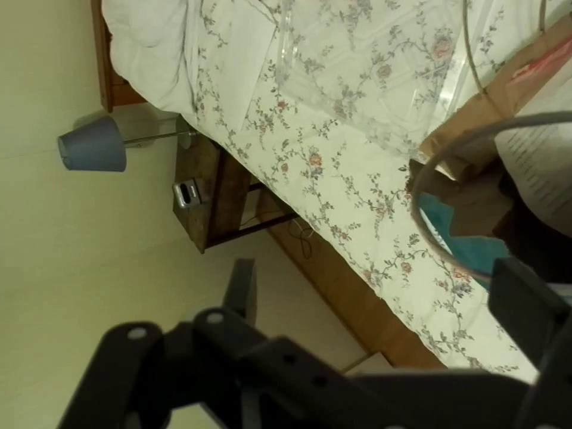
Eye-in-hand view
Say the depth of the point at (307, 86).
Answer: 827 mm.
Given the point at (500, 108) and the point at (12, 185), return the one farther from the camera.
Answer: The point at (12, 185).
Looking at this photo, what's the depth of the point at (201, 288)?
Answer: 2238 mm.
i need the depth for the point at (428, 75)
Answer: 620 mm.
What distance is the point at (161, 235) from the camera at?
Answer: 2313 mm.
